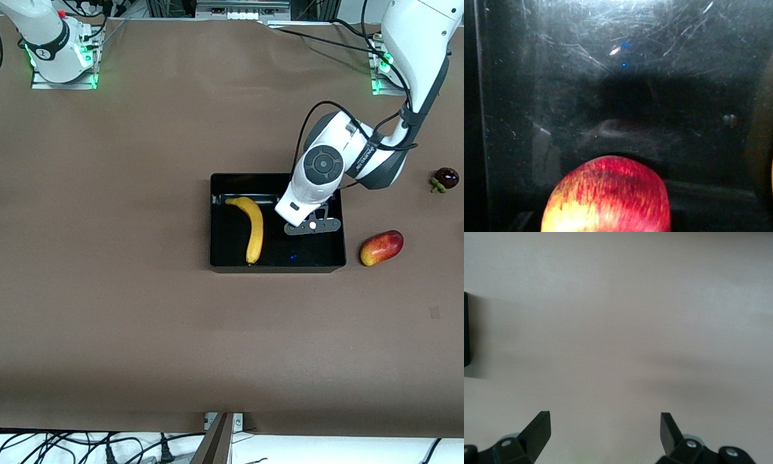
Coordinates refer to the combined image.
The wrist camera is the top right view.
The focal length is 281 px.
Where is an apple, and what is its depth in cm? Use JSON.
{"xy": [605, 225], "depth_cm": 11.3}
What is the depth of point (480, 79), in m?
0.165
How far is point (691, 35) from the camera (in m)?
0.155
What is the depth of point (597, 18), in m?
0.153
